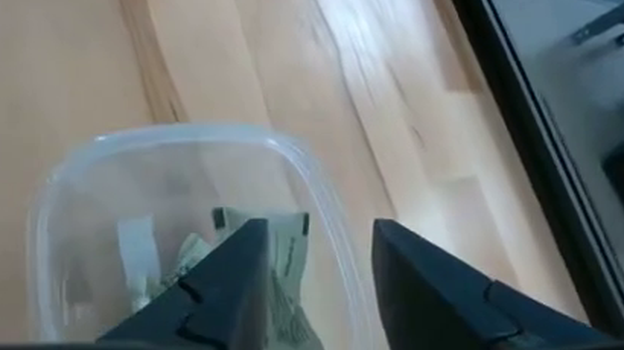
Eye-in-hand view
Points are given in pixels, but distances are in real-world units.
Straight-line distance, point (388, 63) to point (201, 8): 0.114 metres.
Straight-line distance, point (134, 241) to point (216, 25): 0.108 metres.
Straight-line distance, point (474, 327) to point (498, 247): 0.230 metres.
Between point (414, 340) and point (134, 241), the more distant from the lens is point (134, 241).
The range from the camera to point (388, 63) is 0.284 metres.
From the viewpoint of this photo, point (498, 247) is 0.279 metres away.
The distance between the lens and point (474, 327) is 0.065 metres.
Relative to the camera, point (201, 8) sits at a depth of 0.220 metres.
